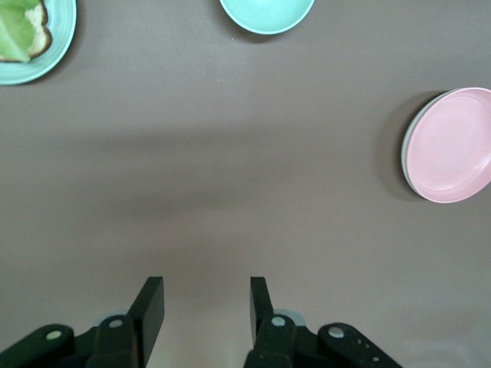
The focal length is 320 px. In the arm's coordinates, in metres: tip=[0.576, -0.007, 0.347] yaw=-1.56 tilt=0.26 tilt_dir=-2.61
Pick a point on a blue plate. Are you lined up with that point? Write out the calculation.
Blue plate: pixel (267, 1)
Where the gripper would land: (188, 142)
Gap right in the picture ≈ 0.120 m
Gap up in the picture ≈ 0.195 m
Picture right, in the arm's axes = (cos(yaw), sin(yaw)) = (cos(-1.56), sin(-1.56)) = (0.011, -1.000)
Picture up, in the arm's axes = (-sin(yaw), cos(yaw)) = (1.000, 0.011)
Move = gap right × picture right + gap up × picture up = 0.120 × (0.011, -1.000) + 0.195 × (1.000, 0.011) = (0.196, -0.118) m
New position = tip + move = (0.576, -0.007) + (0.196, -0.118) = (0.772, -0.125) m
Distance to move = √(0.196² + (-0.118)²) = 0.229 m
Lined up (within 0.02 m)? 0.229 ≥ 0.02, so no
